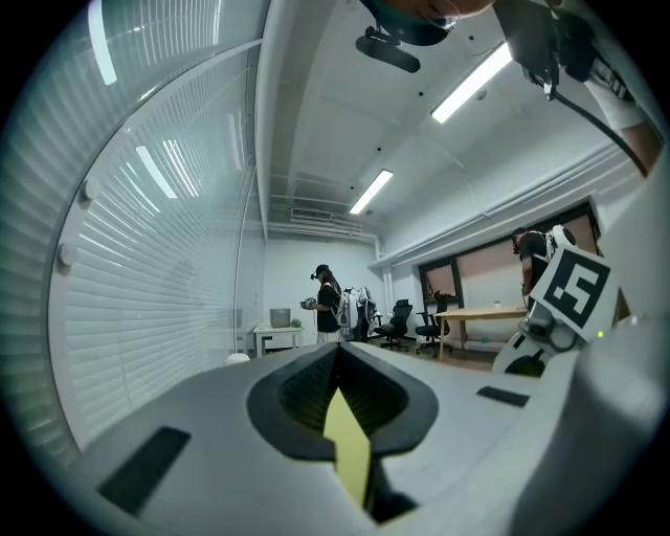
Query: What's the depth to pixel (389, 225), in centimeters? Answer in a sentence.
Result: The depth of pixel (389, 225) is 340.8 cm.
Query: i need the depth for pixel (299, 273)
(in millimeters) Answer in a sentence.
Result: Pixel (299, 273) is at a depth of 3011 mm.
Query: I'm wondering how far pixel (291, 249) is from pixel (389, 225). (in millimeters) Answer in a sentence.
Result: The segment joining pixel (389, 225) and pixel (291, 249) has a length of 2215 mm.
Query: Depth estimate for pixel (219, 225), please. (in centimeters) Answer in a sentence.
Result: The depth of pixel (219, 225) is 66.7 cm.
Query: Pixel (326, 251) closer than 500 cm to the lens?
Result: yes
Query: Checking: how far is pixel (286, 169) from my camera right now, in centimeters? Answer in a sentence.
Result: In camera coordinates, pixel (286, 169) has a depth of 224.0 cm.
